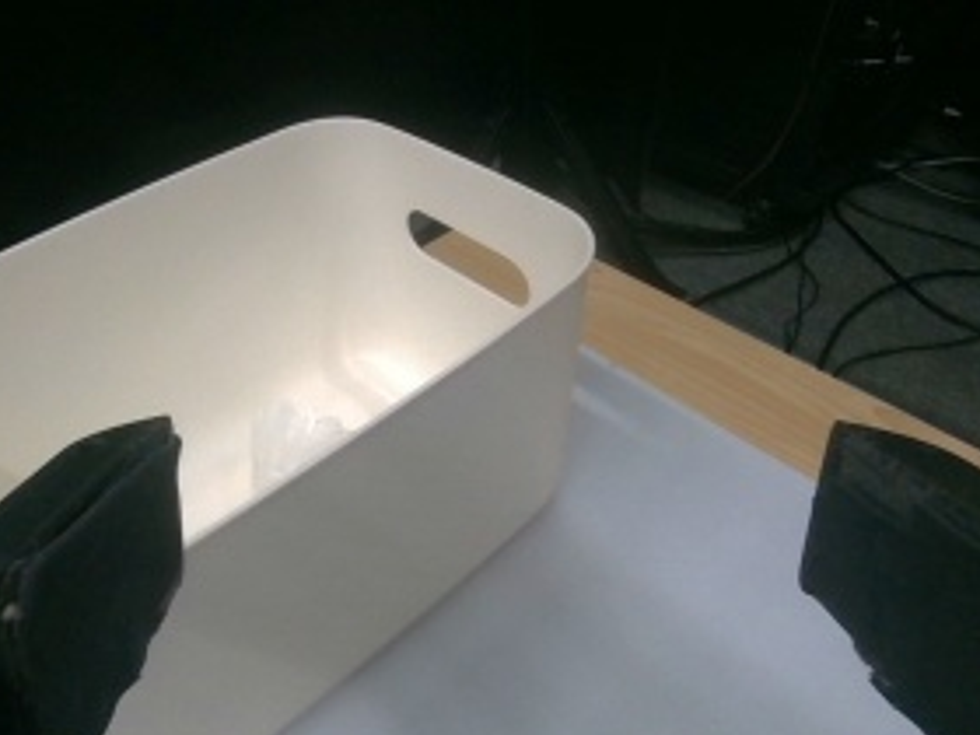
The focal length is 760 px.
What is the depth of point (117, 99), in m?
1.18
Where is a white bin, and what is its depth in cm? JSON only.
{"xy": [239, 299], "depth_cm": 39.8}
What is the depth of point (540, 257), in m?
0.32
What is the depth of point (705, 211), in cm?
165.2
